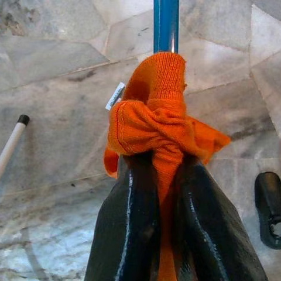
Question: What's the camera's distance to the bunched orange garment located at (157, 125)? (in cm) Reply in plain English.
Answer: The bunched orange garment located at (157, 125) is at a depth of 7.6 cm.

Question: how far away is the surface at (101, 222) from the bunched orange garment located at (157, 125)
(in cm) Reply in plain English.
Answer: From the bunched orange garment located at (157, 125) to the surface at (101, 222) it is 3.4 cm.

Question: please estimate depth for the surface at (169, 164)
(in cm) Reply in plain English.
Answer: The camera is separated from the surface at (169, 164) by 7.6 cm.

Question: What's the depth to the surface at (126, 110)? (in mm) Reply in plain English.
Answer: The z-distance from the camera to the surface at (126, 110) is 82 mm.

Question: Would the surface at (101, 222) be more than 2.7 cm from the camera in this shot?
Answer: Yes

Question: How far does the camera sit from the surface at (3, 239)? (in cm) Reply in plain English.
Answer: The z-distance from the camera to the surface at (3, 239) is 64.7 cm.

